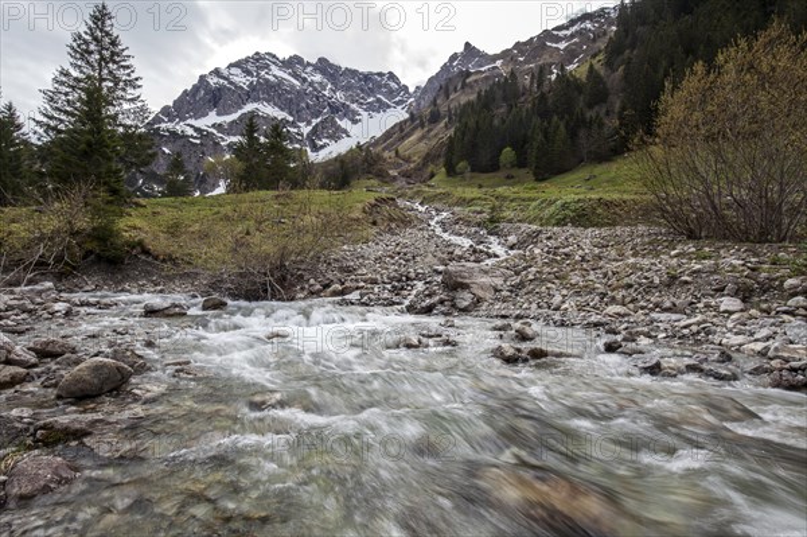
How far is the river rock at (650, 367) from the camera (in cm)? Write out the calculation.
Edge pixels: (638, 367), (662, 367)
Real size: about 37.1 cm
Apparent size = 662 - 638 = 24 px
Focal length: about 410 px
Depth = focal length * real size / apparent size = 410 * 37.1 / 24 = 633.8 cm
